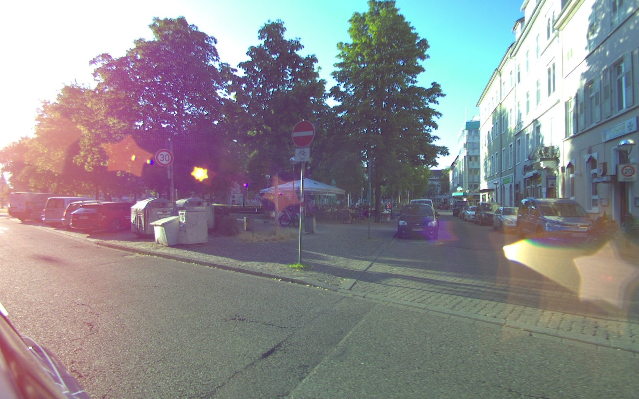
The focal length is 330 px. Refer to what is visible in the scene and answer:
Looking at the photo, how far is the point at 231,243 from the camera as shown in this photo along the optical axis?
10.8 meters

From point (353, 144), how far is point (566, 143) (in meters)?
13.7

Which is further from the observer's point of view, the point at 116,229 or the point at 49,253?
the point at 116,229

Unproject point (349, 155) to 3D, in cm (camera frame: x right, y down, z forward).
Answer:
(211, -252, 1989)

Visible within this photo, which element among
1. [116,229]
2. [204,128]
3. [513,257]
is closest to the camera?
[513,257]

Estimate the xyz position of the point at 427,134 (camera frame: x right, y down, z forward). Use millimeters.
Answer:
(7564, -4175, 22308)

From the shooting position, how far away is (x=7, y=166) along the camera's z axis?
73.8 metres

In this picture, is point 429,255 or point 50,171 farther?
point 50,171

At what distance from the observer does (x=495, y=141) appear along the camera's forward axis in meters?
41.9

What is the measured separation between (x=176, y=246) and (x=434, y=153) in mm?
17396

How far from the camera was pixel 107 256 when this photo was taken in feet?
31.3

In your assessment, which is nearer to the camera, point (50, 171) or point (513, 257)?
point (513, 257)

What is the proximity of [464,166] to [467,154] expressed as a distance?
102 inches

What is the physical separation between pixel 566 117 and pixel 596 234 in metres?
15.1

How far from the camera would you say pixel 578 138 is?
1984 cm

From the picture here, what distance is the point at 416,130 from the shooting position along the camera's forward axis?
22375 mm

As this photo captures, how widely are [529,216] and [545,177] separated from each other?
11.1 m

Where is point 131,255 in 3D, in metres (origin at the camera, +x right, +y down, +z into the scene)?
(-5.40, 1.65, 9.81)

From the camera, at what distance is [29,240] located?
46.5 feet

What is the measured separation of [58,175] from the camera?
2865 cm

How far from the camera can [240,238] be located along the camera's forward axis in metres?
11.7

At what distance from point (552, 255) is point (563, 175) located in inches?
624

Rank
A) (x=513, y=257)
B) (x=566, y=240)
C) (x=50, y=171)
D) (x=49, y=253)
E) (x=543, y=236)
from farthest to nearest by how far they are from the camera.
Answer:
(x=50, y=171) > (x=543, y=236) > (x=566, y=240) > (x=49, y=253) > (x=513, y=257)
